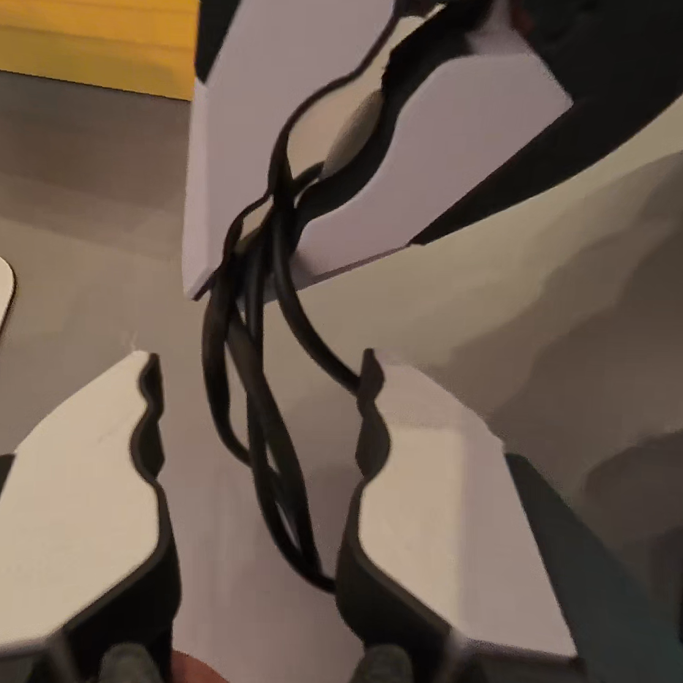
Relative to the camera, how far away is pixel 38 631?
52 mm

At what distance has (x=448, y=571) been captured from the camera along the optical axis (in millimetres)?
70

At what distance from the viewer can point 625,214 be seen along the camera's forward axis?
31.1 centimetres

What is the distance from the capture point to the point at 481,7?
0.360 ft

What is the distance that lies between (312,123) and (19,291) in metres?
0.235

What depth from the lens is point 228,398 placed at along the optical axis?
12.6 cm

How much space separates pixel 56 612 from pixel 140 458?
0.109 feet

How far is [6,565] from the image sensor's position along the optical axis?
0.060 metres

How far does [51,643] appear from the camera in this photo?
0.170 ft

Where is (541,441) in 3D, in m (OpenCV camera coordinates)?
(0.098, 0.054, 0.268)

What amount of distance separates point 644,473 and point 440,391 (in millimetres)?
200

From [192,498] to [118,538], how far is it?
0.215 m

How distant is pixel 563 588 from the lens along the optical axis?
7.0 cm

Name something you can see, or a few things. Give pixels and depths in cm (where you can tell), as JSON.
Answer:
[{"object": "cable", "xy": [264, 410]}, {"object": "yellow plastic bin", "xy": [54, 2], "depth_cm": 30.6}, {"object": "grey tabletop", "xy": [67, 187], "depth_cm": 35.2}]

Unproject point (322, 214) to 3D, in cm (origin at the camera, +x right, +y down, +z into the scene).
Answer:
(-0.6, -2.9, 12.3)
